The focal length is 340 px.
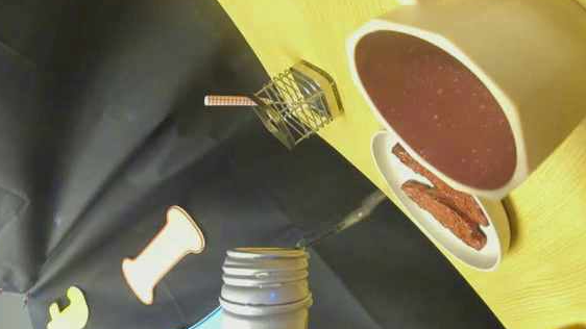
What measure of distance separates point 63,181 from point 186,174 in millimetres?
376

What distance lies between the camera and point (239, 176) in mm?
794

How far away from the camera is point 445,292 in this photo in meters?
0.50

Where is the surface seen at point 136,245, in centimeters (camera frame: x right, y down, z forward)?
(-42.4, 23.1, 83.0)

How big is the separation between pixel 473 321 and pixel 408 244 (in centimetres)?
19.5

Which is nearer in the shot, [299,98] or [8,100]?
[299,98]

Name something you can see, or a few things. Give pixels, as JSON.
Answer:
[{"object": "wire holder", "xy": [300, 104]}, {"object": "white cup", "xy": [484, 86]}]

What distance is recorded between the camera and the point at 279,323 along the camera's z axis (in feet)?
0.28

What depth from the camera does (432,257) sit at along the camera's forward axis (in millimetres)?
537

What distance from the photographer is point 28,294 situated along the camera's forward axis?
0.96 metres

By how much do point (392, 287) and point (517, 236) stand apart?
354mm

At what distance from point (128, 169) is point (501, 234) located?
908mm

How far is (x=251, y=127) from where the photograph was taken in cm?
85.9

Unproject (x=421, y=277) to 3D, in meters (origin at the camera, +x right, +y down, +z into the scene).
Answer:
(0.225, 0.207, 0.526)

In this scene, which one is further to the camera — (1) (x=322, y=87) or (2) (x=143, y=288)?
(2) (x=143, y=288)

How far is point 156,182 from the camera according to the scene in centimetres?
89.5

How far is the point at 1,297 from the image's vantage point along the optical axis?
36.38 inches

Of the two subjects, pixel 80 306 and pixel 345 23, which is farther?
pixel 80 306
